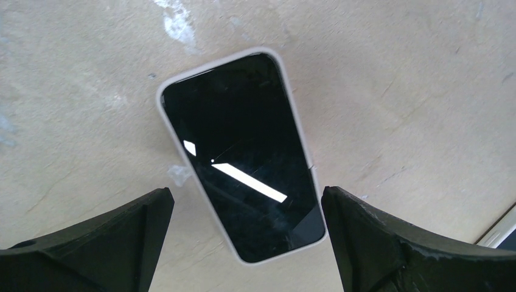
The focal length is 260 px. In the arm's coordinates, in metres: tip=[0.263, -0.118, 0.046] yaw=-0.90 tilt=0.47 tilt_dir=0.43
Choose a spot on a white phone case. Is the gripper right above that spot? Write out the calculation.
White phone case: pixel (243, 152)
Where the gripper would land: (245, 174)
Error right in the image ≈ -0.002 m
Error up in the image ≈ 0.015 m
Image right, in the arm's axes = (cos(yaw), sin(yaw)) = (cos(-0.90), sin(-0.90)) = (0.622, -0.783)
Image up, in the arm's axes = (-sin(yaw), cos(yaw)) = (0.783, 0.622)
Move = error right × image right + error up × image up = -0.002 × (0.622, -0.783) + 0.015 × (0.783, 0.622) = (0.011, 0.011) m
New position = tip + move = (0.263, -0.118) + (0.011, 0.011) = (0.274, -0.107) m
Distance to move = √(0.011² + 0.011²) = 0.016 m
Lined up (within 0.02 m)? 0.016 < 0.02, so yes
